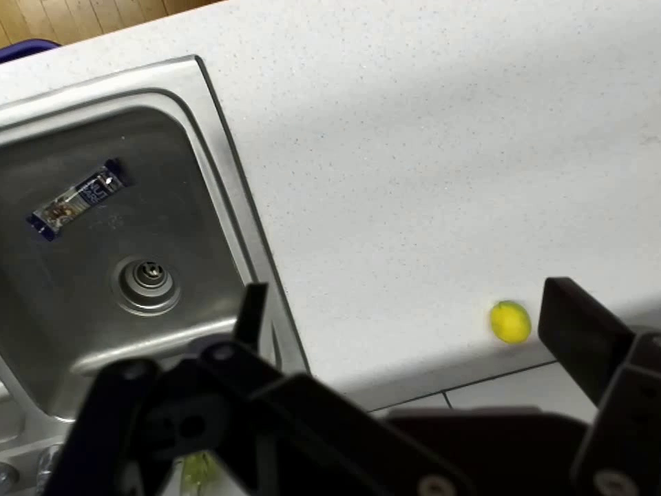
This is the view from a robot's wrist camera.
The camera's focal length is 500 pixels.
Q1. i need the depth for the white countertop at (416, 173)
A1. That's 65.0 centimeters.

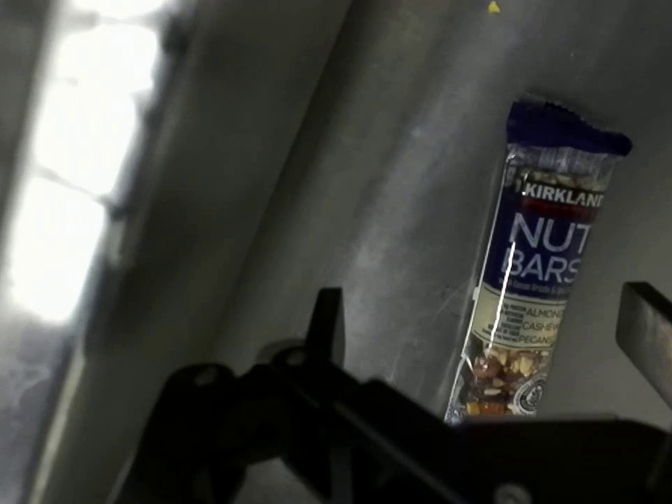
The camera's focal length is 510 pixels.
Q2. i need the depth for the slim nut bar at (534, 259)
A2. That's 19.0 centimeters.

